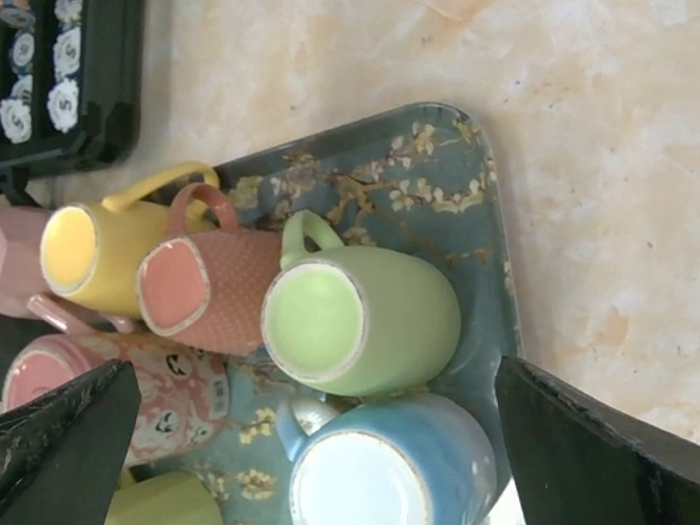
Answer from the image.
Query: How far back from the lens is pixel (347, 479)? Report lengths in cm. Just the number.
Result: 27.7
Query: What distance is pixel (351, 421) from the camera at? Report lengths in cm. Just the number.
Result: 28.4
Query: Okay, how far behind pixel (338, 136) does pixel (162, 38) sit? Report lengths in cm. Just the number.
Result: 10.2
